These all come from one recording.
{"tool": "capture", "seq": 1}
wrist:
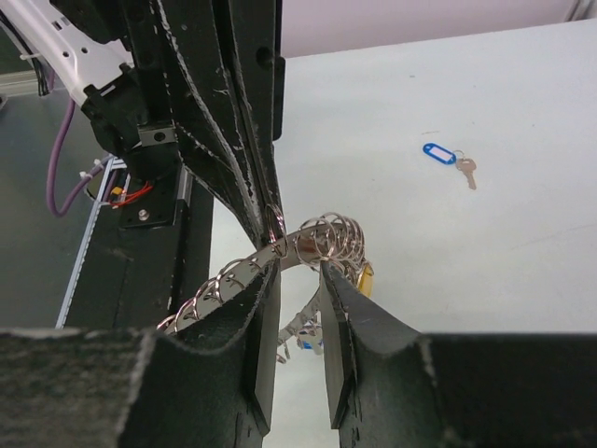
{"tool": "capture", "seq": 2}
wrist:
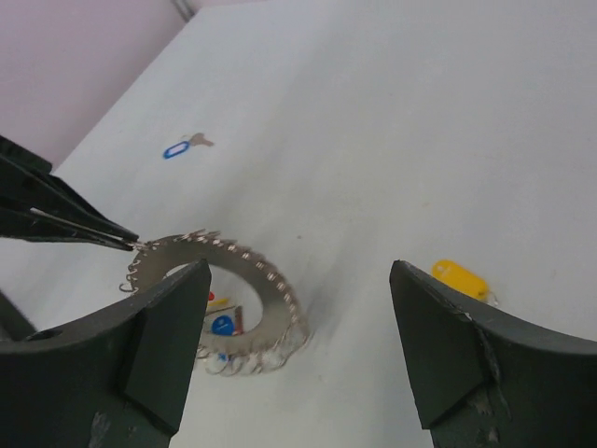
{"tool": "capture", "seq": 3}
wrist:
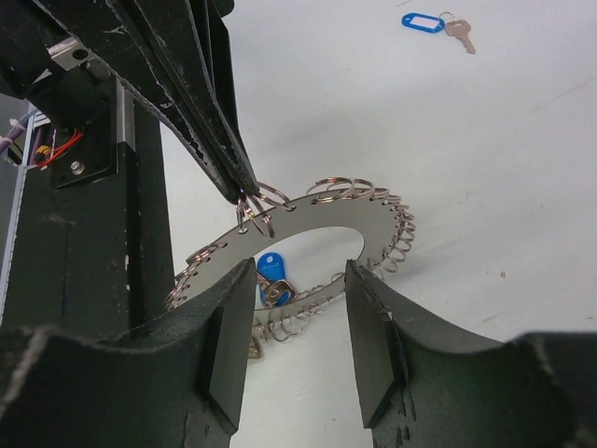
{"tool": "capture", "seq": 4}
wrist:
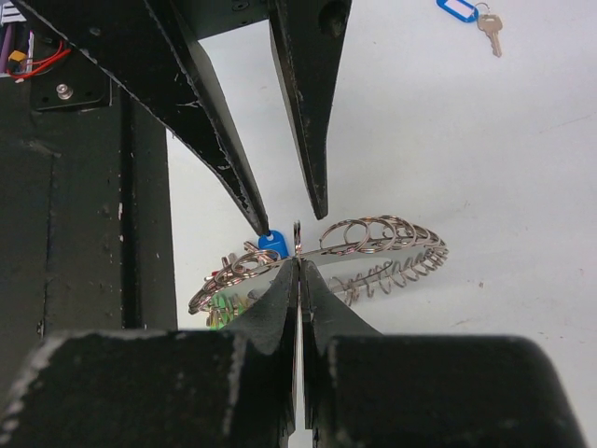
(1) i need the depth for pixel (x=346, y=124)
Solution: The depth is 34.1 cm.
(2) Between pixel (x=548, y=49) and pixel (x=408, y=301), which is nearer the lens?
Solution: pixel (x=408, y=301)
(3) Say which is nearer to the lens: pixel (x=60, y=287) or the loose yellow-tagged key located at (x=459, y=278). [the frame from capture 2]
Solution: The loose yellow-tagged key located at (x=459, y=278) is the nearer one.
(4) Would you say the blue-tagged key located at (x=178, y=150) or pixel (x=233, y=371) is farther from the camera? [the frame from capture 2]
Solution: The more distant is the blue-tagged key located at (x=178, y=150).
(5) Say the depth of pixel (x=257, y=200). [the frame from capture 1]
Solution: 15.5 cm, roughly.
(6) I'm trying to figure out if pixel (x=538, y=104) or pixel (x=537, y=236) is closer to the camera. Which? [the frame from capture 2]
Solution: Pretty sure it's pixel (x=537, y=236).
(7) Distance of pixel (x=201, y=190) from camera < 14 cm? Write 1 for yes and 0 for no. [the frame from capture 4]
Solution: 0
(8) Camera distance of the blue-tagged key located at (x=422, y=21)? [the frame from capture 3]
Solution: About 40.0 cm.
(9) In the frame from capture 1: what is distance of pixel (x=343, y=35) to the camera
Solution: Roughly 68.4 cm from the viewpoint.
